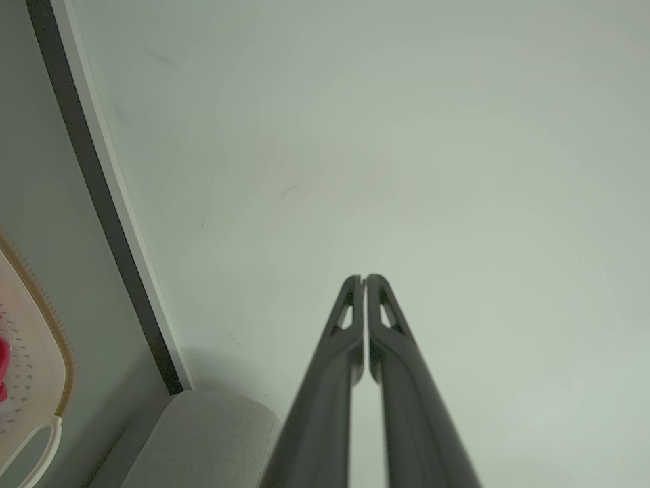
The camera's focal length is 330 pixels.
**Question:** I'm wondering how far the basket at (51, 352) is from pixel (172, 106).
**Answer:** approximately 37.7 centimeters

**Question:** From the camera's point of view, which is nearer: pixel (475, 54) or pixel (172, 106)?
**Answer:** pixel (475, 54)

**Question:** which of the basket at (51, 352) and pixel (273, 390) does the camera see from farther away
**Answer:** pixel (273, 390)

**Question:** Do you think pixel (47, 384) or pixel (35, 205) is closer to the camera?
**Answer:** pixel (47, 384)

**Question:** For this image, determine the depth of pixel (426, 130).
**Answer:** approximately 49.7 centimeters

**Question:** How far would I have to move to get from pixel (35, 205) to pixel (47, 384) in a straight line?
**Answer:** approximately 26.4 centimeters

**Question:** What distance separates pixel (94, 307) from the camera?
**Answer:** approximately 63.4 centimeters

**Question:** How far is pixel (475, 54) located from pixel (426, 130)?
**Answer:** approximately 12.1 centimeters

